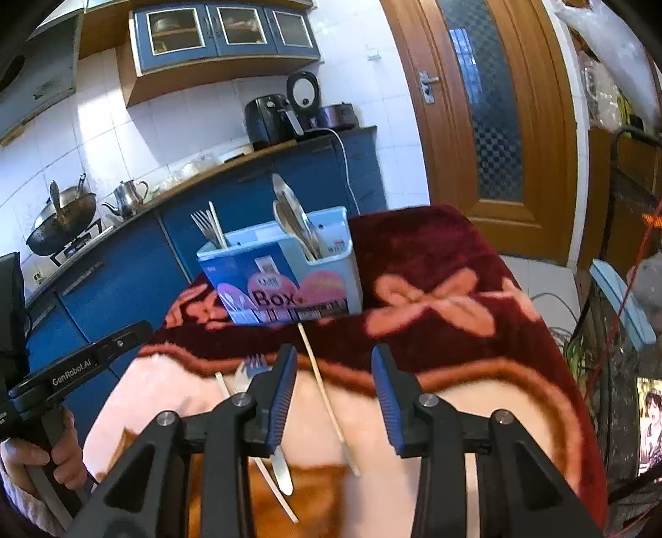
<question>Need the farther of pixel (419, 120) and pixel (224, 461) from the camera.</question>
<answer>Pixel (419, 120).</answer>
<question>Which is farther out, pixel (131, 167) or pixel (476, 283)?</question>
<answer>Pixel (131, 167).</answer>
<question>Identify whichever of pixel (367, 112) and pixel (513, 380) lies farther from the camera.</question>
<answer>Pixel (367, 112).</answer>
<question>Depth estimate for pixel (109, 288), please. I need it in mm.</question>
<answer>Approx. 517 millimetres.</answer>
